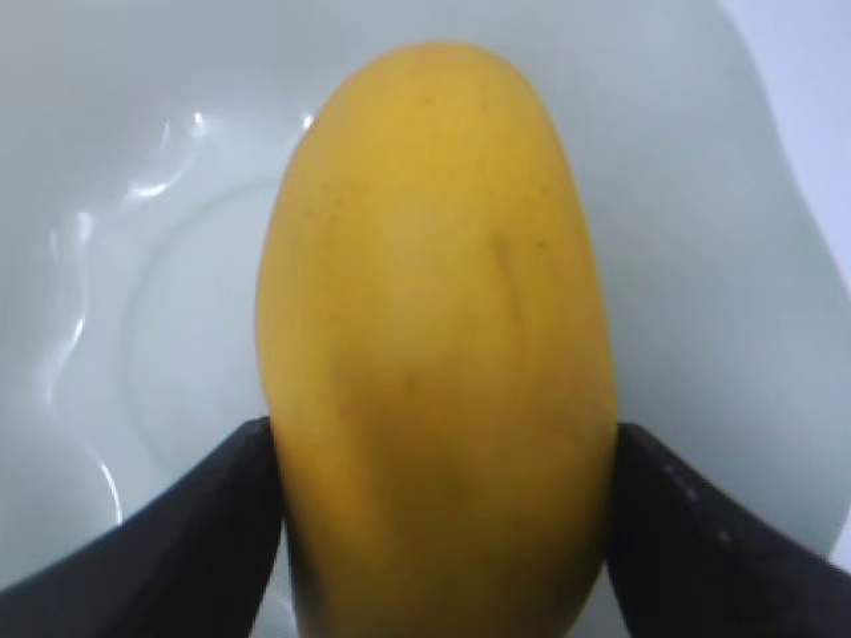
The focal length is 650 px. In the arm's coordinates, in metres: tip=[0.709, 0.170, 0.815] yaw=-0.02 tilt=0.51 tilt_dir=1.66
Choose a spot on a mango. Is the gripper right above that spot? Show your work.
Mango: pixel (439, 306)
Where the gripper would land: (438, 468)
Gap right in the picture ≈ 0.001 m
Gap up in the picture ≈ 0.025 m
Picture right, in the arm's axes = (cos(yaw), sin(yaw)) = (cos(-0.02), sin(-0.02)) = (1.000, -0.020)
Picture up, in the arm's axes = (-sin(yaw), cos(yaw)) = (0.020, 1.000)
Move = gap right × picture right + gap up × picture up = 0.001 × (1.000, -0.020) + 0.025 × (0.020, 1.000) = (0.002, 0.025) m
Target = tip + move = (0.709, 0.170) + (0.002, 0.025) = (0.711, 0.195) m
Distance to move = √(0.002² + 0.025²) = 0.025 m
Lined up (within 0.02 m)? 0.025 ≥ 0.02, so no
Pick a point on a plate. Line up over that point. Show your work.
Plate: pixel (148, 214)
Where the gripper would land: (438, 468)
Gap right in the picture ≈ -0.079 m
Gap up in the picture ≈ 0.059 m
Picture right, in the arm's axes = (cos(yaw), sin(yaw)) = (cos(-0.02), sin(-0.02)) = (1.000, -0.020)
Picture up, in the arm's axes = (-sin(yaw), cos(yaw)) = (0.020, 1.000)
Move = gap right × picture right + gap up × picture up = -0.079 × (1.000, -0.020) + 0.059 × (0.020, 1.000) = (-0.078, 0.061) m
Target = tip + move = (0.709, 0.170) + (-0.078, 0.061) = (0.631, 0.231) m
Distance to move = √((-0.078)² + 0.061²) = 0.099 m
Lined up before the move (within 0.02 m)? 0.099 ≥ 0.02, so no
